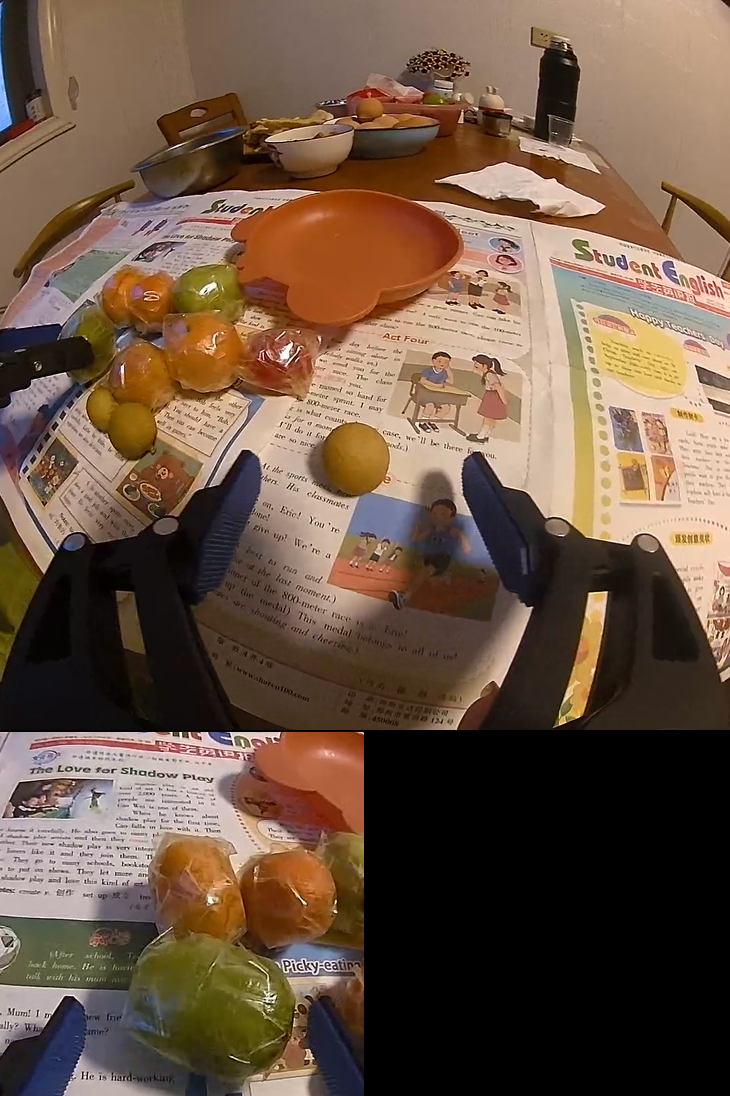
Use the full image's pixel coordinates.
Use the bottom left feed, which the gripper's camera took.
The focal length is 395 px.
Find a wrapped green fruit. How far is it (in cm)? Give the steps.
Position in the image: (210, 1004)
Edges: (130, 980), (291, 1033)
Apparent span = sqrt((291 - 130)**2 + (1033 - 980)**2) = 169 px
True span ~ 5.1 cm
Depth = focal length * true span / apparent span = 395 * 5.1 / 169 = 11.9 cm
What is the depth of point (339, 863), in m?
0.159
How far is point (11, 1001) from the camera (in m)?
0.136
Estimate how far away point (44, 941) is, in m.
0.154
